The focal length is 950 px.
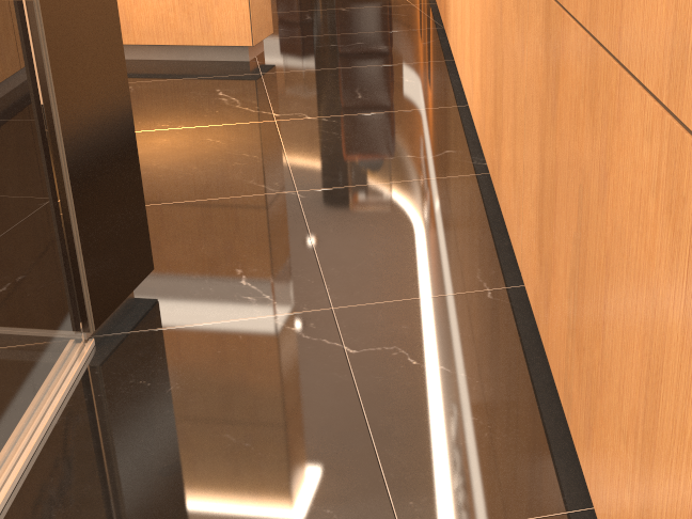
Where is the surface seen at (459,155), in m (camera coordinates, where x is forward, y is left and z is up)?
(3.97, -0.48, 0.44)

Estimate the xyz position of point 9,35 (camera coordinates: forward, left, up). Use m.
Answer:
(2.13, 0.74, 0.49)

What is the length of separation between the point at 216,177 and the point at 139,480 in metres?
1.94

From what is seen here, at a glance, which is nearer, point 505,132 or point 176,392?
point 176,392

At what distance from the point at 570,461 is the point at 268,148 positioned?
2.46m

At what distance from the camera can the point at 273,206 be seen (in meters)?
3.53

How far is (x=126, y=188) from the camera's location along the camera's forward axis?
2.72 meters

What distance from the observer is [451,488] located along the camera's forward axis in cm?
199

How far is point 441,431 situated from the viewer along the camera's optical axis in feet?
7.13

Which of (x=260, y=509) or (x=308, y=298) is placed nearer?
(x=260, y=509)

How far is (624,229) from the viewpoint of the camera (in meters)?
1.44

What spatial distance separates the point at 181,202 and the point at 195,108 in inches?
52.9

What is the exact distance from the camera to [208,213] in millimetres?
3496

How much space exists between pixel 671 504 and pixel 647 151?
0.48 metres

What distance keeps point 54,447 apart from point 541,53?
1432 mm

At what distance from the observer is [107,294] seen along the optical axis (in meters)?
2.65

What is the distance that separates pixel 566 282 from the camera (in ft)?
6.40

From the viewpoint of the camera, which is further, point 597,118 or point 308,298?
point 308,298

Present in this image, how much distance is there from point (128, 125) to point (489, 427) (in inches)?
52.3

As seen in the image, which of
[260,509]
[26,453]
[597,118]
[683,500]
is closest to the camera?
[683,500]

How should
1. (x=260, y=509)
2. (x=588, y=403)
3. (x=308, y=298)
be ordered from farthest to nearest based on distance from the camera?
(x=308, y=298)
(x=260, y=509)
(x=588, y=403)

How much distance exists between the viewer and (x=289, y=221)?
133 inches

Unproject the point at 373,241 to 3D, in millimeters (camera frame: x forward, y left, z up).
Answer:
(3184, -93, 60)
